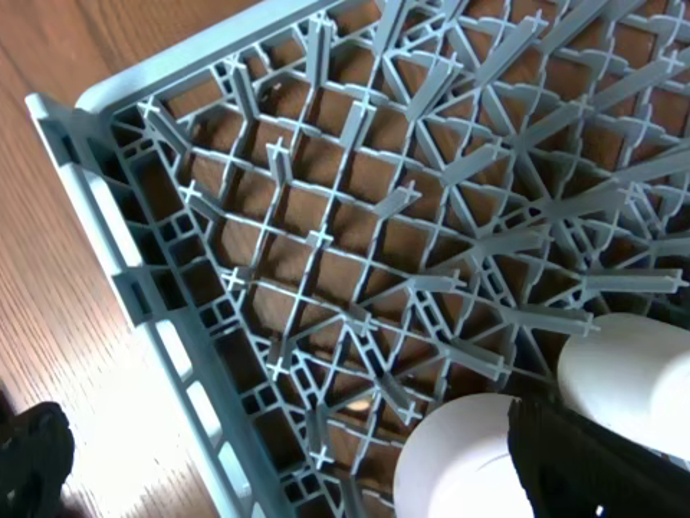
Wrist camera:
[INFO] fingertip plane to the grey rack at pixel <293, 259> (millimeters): 221
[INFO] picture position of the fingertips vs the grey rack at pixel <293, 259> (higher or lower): lower
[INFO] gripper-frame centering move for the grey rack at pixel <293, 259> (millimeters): right by 9, down by 70
